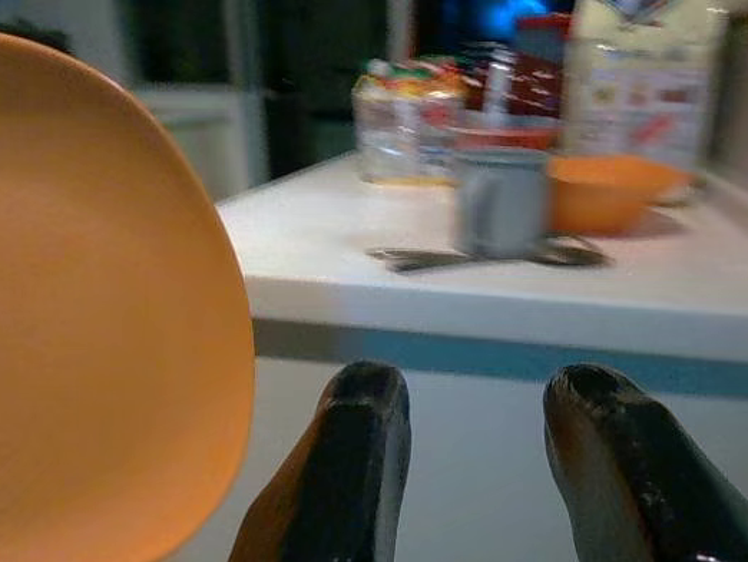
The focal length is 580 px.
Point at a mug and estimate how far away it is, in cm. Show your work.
Location: (503, 187)
Edge pixels: (457, 202), (546, 202)
Size in pixels = 546 - 457 = 89 px
True size ~ 6.9 cm
Depth = focal length * true size / size in pixels = 580 * 6.9 / 89 = 45.0 cm
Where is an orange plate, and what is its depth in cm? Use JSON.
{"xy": [56, 273], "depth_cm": 27.2}
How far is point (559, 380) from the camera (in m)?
0.10
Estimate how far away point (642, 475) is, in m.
0.07
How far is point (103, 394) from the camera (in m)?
0.30
